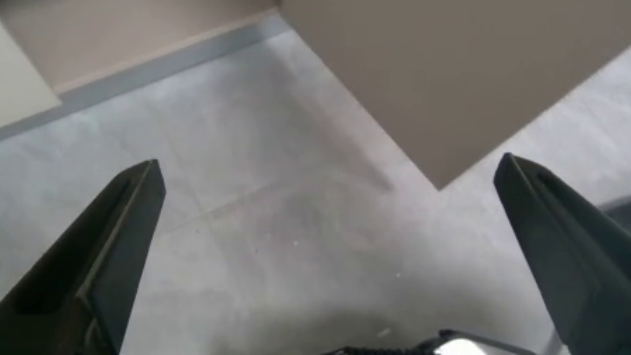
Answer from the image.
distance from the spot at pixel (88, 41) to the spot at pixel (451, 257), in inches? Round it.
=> 25 inches
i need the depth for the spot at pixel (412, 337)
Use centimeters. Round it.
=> 70 centimeters
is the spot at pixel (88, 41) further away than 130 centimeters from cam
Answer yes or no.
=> No
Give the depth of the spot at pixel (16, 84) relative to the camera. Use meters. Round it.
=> 0.55 meters
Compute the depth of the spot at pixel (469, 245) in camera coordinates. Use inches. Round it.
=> 30 inches
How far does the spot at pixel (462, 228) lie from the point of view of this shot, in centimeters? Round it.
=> 77 centimeters
